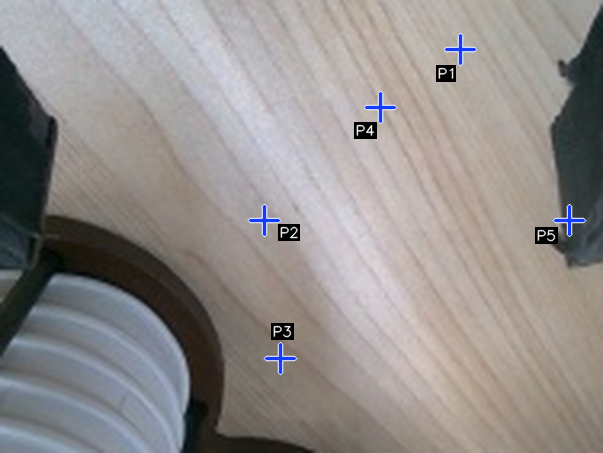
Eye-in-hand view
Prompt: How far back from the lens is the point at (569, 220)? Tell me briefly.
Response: The point at (569, 220) sits about 9.0 cm away.

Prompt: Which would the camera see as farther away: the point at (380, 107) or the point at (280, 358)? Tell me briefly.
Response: That's the point at (280, 358).

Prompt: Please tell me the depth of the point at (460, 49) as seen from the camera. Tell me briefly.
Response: About 18.3 cm from the camera.

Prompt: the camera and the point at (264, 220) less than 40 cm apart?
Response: yep

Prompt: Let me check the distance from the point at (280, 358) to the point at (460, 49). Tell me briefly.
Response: The distance is about 11.0 cm.

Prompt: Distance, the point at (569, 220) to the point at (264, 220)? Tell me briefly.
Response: About 12.2 cm, straight-line.

